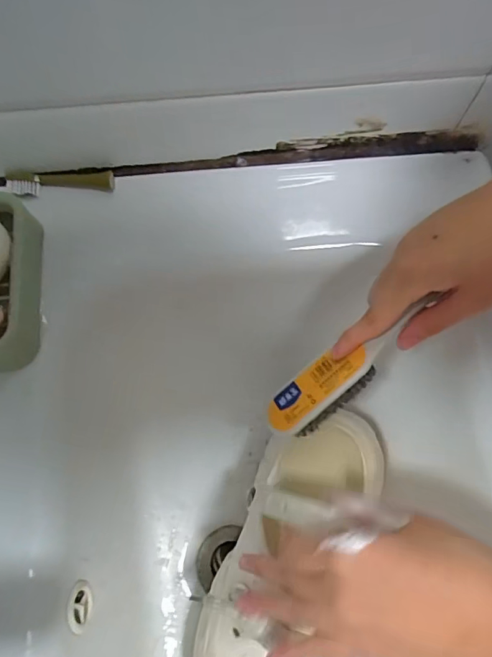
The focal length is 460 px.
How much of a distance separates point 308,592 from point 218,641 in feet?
0.386

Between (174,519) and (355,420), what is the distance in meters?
0.181

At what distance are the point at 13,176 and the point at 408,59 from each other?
32.8cm

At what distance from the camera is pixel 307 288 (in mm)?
386

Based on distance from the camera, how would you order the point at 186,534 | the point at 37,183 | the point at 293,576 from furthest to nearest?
the point at 186,534 > the point at 37,183 > the point at 293,576

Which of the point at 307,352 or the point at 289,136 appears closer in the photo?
the point at 289,136

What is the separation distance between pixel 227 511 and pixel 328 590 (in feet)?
0.637

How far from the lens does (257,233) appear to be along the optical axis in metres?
0.379

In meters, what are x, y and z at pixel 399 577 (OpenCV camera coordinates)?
(0.072, 0.117, 0.218)

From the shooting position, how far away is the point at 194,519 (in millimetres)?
409

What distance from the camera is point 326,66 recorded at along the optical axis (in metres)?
0.408

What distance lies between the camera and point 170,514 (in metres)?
0.405

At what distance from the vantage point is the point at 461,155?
0.388 metres

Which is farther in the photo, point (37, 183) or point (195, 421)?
point (195, 421)

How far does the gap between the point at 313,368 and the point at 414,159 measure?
0.662ft

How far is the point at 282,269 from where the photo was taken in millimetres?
376

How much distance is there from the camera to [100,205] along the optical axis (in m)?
0.359

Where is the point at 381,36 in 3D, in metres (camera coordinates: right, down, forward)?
(0.107, -0.231, 0.366)

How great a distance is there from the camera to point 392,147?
0.390 m

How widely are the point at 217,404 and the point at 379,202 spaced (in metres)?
0.225

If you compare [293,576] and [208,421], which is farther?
[208,421]

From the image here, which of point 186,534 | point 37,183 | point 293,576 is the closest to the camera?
point 293,576

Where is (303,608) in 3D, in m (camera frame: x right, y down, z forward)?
(0.031, 0.153, 0.254)
